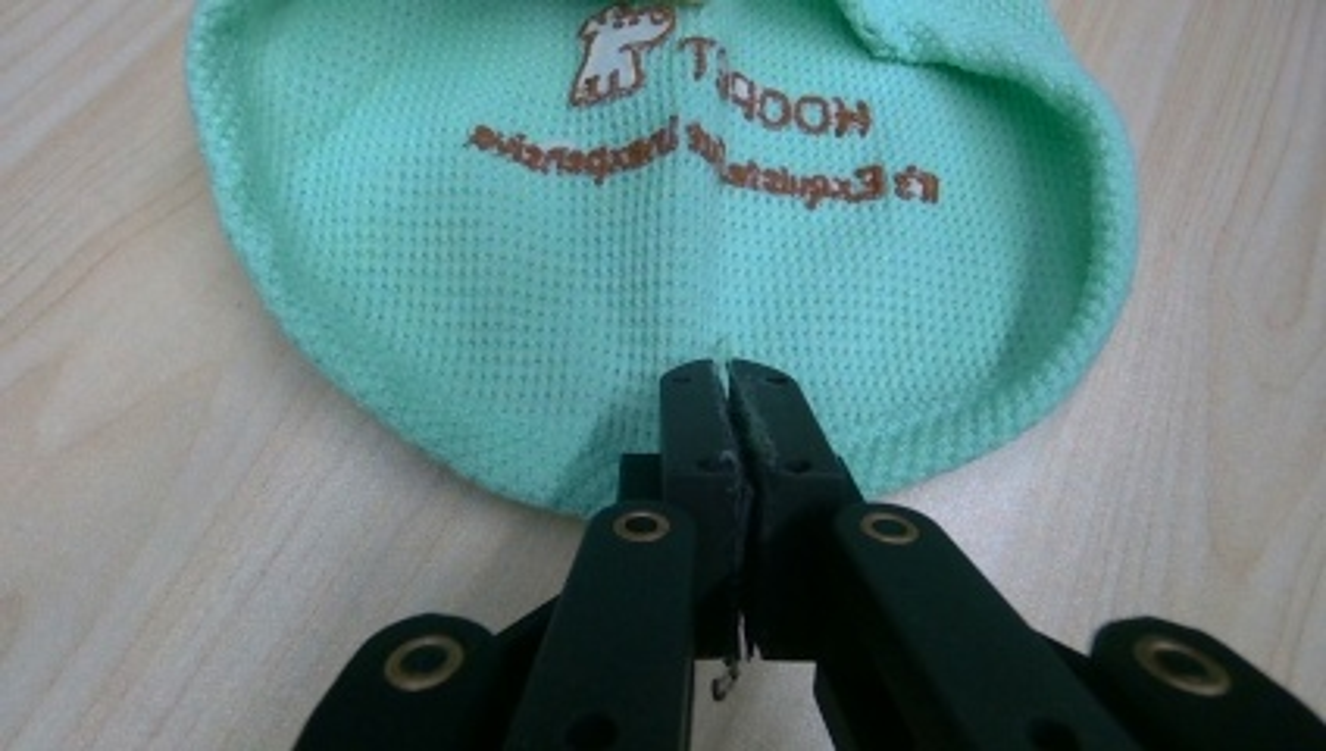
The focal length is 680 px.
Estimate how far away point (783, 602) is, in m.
0.073
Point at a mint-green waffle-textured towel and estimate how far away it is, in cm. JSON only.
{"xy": [564, 195], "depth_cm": 10.8}
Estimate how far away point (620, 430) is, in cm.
9.7
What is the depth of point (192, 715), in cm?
9.7
